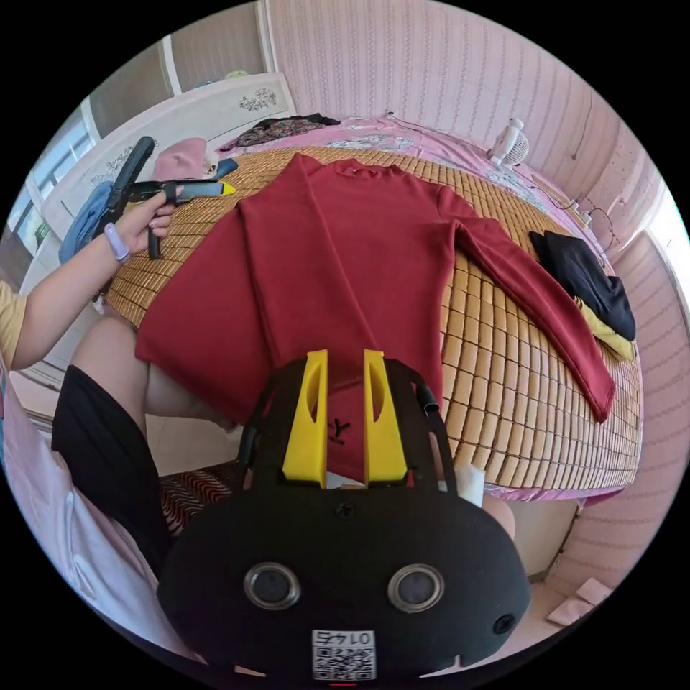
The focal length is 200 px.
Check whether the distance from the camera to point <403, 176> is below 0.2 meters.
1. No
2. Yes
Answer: 1. No
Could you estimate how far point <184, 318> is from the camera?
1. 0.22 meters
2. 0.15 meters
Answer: 1. 0.22 meters
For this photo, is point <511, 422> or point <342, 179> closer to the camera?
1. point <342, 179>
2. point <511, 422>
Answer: 2. point <511, 422>
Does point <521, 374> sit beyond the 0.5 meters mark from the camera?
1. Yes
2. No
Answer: 2. No
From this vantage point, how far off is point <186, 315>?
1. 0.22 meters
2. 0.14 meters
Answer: 1. 0.22 meters
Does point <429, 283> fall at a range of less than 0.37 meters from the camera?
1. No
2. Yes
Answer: 2. Yes
